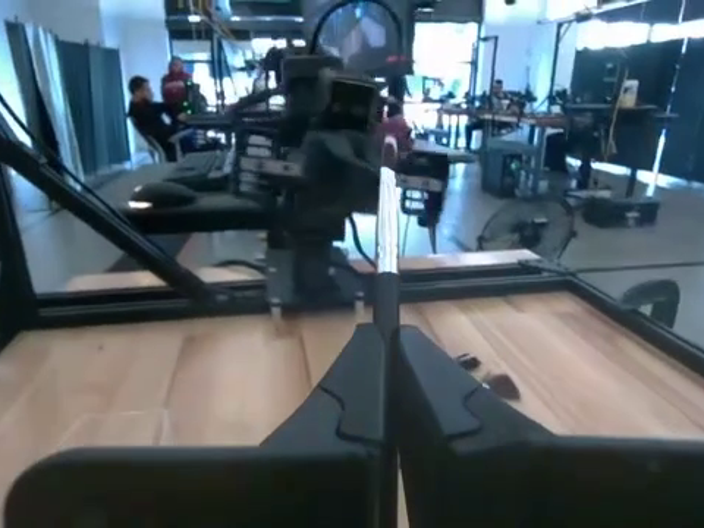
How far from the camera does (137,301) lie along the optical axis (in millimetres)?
596

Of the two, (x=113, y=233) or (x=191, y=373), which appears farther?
(x=113, y=233)

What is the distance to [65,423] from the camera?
0.40m

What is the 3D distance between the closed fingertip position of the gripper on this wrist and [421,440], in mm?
37

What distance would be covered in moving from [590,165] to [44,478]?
4.59 meters

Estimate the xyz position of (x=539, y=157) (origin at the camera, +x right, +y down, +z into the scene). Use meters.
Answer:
(1.596, -0.909, 4.120)

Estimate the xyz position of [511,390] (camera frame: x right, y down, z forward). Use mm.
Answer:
(150, 120, 454)

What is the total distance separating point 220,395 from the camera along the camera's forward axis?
44.4cm

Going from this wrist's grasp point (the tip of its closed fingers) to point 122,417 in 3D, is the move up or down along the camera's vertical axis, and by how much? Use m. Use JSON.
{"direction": "down", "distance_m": 0.116}

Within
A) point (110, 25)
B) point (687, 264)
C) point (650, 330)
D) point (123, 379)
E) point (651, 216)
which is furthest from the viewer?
point (110, 25)

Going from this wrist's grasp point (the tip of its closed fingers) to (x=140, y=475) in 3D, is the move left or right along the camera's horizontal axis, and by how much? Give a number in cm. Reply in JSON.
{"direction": "left", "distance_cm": 2.3}

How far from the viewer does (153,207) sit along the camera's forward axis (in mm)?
868

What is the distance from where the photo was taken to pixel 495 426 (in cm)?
6.3

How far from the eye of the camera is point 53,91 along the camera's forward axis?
4.14 metres

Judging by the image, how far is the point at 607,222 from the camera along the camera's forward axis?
3.87m

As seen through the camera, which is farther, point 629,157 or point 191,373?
point 629,157

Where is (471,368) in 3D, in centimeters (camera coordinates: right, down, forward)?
(12.2, 10.7, 48.9)

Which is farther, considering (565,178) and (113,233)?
(565,178)

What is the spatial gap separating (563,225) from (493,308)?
7.965ft

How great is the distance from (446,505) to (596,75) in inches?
187.40

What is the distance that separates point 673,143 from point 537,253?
2.76 meters

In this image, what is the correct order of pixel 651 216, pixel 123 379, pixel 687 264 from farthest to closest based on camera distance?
pixel 651 216 > pixel 687 264 > pixel 123 379

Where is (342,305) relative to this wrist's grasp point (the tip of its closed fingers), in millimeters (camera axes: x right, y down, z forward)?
(-20, 35, 512)

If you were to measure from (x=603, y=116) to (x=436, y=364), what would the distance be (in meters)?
4.49

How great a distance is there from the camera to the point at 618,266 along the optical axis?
10.138 feet

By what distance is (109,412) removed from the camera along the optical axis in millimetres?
416

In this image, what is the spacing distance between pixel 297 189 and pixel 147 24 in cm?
489.8
